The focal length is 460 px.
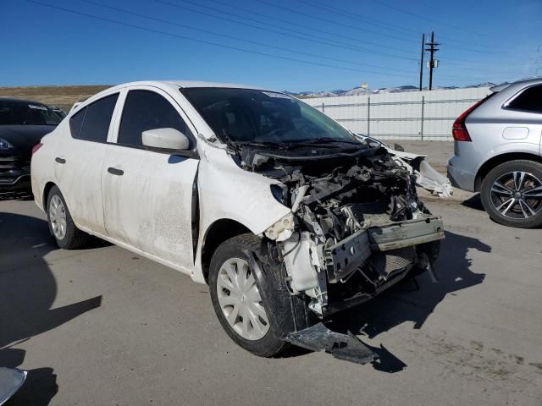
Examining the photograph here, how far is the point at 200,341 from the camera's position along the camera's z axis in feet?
10.7

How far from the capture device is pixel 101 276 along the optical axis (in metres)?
4.58

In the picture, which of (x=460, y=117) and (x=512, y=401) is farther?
(x=460, y=117)

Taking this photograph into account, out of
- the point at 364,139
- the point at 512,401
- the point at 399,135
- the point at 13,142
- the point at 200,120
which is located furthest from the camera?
the point at 399,135

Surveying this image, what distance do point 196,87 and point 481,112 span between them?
161 inches

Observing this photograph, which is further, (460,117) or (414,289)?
(460,117)

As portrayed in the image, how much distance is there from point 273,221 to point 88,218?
2.70 m

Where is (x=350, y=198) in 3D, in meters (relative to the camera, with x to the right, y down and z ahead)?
(0.56, -0.03, 3.21)

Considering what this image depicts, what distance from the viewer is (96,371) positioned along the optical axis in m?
2.92

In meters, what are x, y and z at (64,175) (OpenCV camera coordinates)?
(-2.25, -0.30, 4.98)

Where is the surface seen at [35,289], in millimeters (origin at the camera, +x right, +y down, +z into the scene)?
(-2219, 817, 4305)

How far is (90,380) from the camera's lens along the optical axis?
2826mm

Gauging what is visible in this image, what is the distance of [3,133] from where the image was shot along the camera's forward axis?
840 centimetres

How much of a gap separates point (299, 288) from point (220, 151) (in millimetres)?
1190

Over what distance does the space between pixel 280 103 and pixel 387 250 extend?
6.33 feet

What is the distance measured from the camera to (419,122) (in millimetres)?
24125

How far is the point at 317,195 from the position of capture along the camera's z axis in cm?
290

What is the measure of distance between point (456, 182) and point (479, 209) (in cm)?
89

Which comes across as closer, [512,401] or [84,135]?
[512,401]

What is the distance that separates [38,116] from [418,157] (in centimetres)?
862

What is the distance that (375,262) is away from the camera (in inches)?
126

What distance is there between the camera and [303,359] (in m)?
3.01

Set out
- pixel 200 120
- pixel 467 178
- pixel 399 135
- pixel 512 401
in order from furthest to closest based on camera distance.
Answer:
1. pixel 399 135
2. pixel 467 178
3. pixel 200 120
4. pixel 512 401
